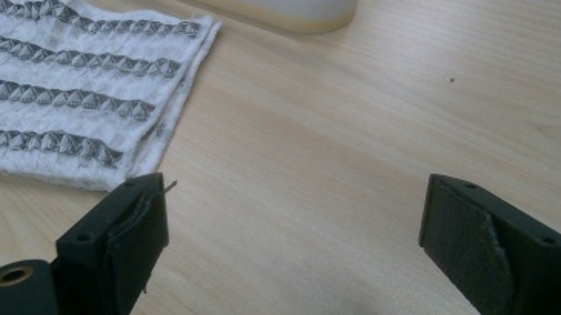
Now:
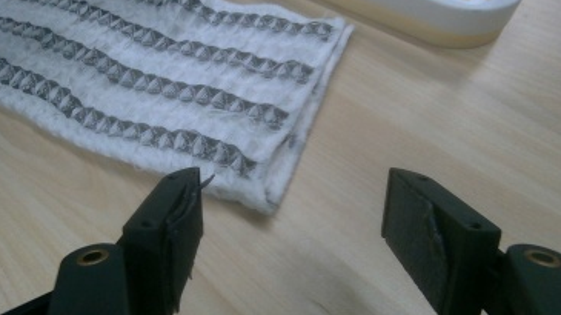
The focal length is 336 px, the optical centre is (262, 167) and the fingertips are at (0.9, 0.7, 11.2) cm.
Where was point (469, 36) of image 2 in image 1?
[321, 21]
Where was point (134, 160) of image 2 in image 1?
[1, 165]
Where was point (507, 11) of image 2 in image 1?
out of view
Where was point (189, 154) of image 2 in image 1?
[55, 152]
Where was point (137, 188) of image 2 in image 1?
[11, 192]
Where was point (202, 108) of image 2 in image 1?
[73, 110]
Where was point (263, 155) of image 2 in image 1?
[129, 146]
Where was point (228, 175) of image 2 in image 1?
[91, 167]
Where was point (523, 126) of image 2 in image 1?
[370, 96]
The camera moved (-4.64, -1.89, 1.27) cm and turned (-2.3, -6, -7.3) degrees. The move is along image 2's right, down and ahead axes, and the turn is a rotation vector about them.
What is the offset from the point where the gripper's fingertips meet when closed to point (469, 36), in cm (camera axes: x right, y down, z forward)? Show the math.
Same point in image 1: (321, 21)
Lens distortion: small
Corrected for the turn = (321, 21) rotated by (2.3, 6, 7.3) degrees = (379, 12)
Disparity in x = 379 - 469 = -90 px
Pixels from centre = 379 - 262 = 117 px
Depth = (focal length · move right - pixels from centre · move ahead) / disparity = (336 · (-4.64) - 117 · 1.27) / (-90) = (-1559.04 - 148.59) / (-90) = -1707.63 / (-90) = 19.0 cm
Right of the camera ≈ 11.9 cm
Down from the camera ≈ -7.5 cm
Offset = (right, down, depth) - fingertips = (11.9, -7.5, 19.0) - (0.9, 0.7, 11.2) = (11.0, -8.2, 7.8) cm
Is that point where the fingertips would close? no
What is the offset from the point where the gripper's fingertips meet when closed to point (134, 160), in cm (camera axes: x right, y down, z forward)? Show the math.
Same point in image 1: (1, 165)
Lens distortion: small
Corrected for the turn = (1, 165) rotated by (2.3, 6, 7.3) degrees = (56, 123)
Disparity in x = 56 - 134 = -78 px
Pixels from centre = 56 - 262 = -206 px
Depth = (focal length · move right - pixels from centre · move ahead) / disparity = (336 · (-4.64) - (-206) · 1.27) / (-78) = (-1559.04 - (-261.62)) / (-78) = -1297.42 / (-78) = 16.6 cm
Right of the camera = (x - centre x) · depth / focal length = (134 - 262) · 16.6 / 336 = -6.3 cm
Down from the camera = (y - centre y) · depth / focal length = (160 - 167) · 16.6 / 336 = -0.3 cm
Offset = (right, down, depth) - fingertips = (-6.3, -0.3, 16.6) - (0.9, 0.7, 11.2) = (-7.2, -1.0, 5.4) cm
Is that point where the fingertips would close? no
